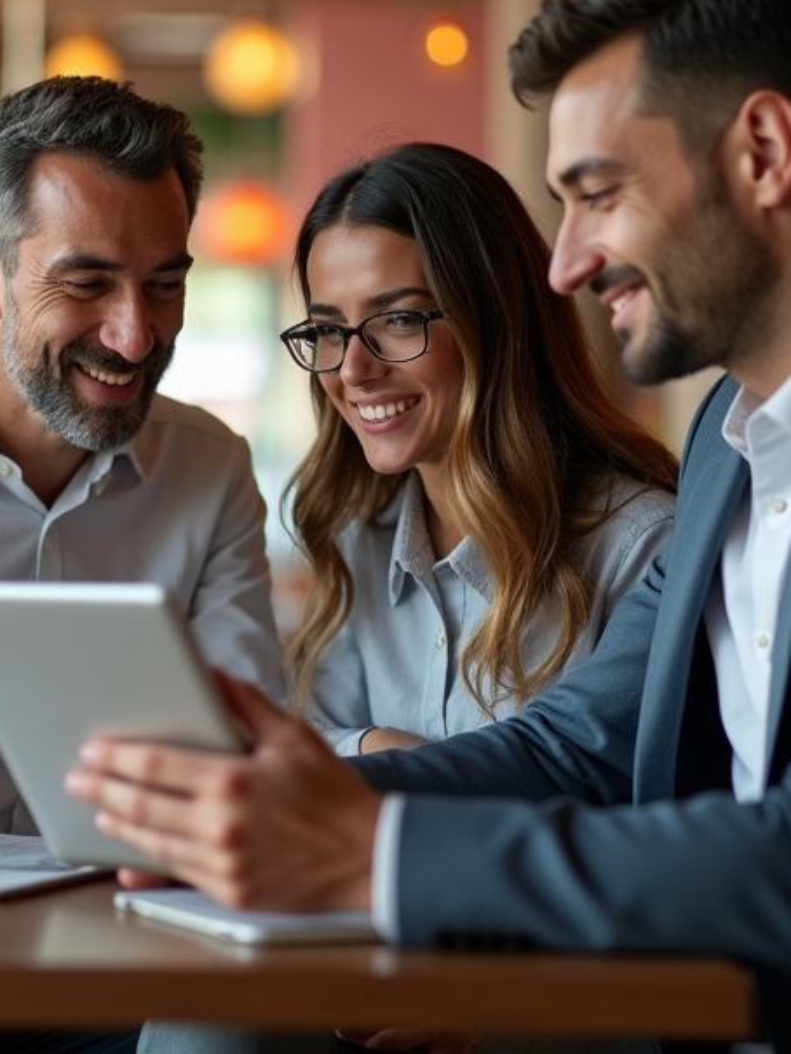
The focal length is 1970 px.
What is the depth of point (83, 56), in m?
8.797
